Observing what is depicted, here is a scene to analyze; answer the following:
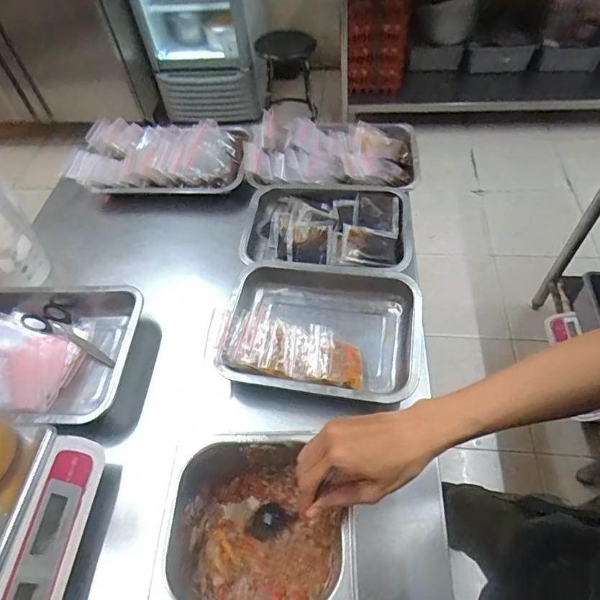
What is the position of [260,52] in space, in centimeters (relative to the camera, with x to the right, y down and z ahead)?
(-16.3, -102.7, 180.2)

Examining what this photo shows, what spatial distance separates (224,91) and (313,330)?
1.958m

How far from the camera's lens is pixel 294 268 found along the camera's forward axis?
62.8cm

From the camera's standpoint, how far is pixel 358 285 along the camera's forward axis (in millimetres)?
620

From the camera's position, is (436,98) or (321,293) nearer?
(321,293)

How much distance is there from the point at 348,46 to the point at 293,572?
1979mm

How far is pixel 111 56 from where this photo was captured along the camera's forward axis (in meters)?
1.855

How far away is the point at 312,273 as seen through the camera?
62.5 centimetres

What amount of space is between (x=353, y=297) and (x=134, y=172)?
0.444 meters

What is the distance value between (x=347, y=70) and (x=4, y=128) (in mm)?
1685

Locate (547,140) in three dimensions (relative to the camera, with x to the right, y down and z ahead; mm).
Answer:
(1269, -816, 2221)

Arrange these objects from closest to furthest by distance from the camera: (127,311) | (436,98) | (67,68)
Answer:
(127,311), (67,68), (436,98)

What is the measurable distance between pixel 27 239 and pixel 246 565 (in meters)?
0.552

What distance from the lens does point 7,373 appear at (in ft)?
1.767

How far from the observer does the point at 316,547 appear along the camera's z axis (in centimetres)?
43.2

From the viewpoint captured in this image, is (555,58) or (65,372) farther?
(555,58)

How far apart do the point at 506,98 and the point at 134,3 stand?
176.3 cm

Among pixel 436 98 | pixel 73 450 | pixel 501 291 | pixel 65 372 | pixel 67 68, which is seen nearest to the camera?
pixel 73 450

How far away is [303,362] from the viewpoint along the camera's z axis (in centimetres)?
54.8

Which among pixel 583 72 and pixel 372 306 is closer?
pixel 372 306

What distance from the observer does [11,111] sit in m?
2.041

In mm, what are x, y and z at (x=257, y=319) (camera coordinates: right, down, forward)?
(-56, 26, 581)

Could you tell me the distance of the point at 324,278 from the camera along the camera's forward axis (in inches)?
24.64
